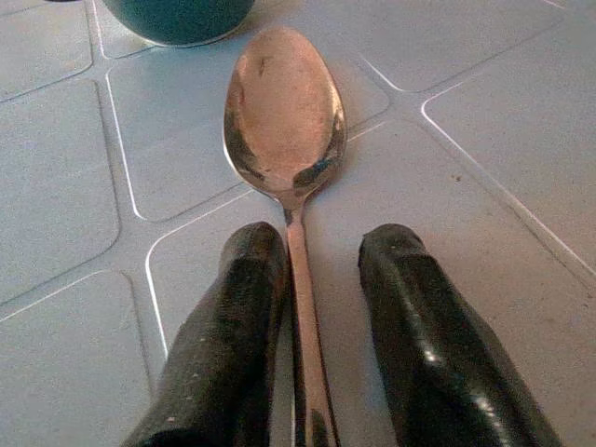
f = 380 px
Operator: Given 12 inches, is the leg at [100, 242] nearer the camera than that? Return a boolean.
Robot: not in frame
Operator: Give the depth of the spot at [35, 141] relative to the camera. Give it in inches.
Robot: 5.8
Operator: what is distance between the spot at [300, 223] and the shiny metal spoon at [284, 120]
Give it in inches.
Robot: 1.5
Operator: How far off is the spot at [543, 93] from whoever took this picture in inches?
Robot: 5.4
